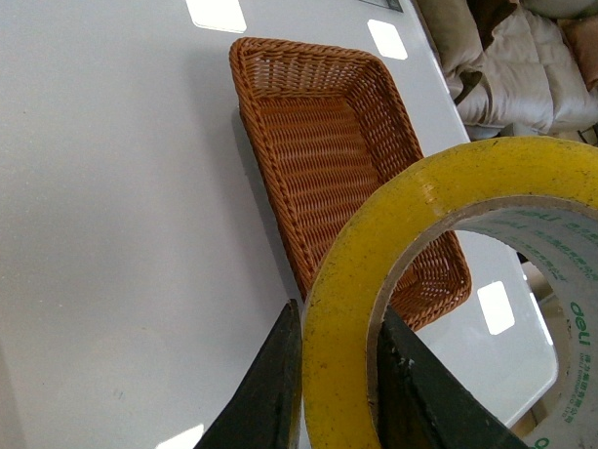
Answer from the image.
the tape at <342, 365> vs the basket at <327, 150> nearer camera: The tape
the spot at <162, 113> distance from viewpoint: 39.8 centimetres
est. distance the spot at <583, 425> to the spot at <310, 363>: 9.4 centimetres
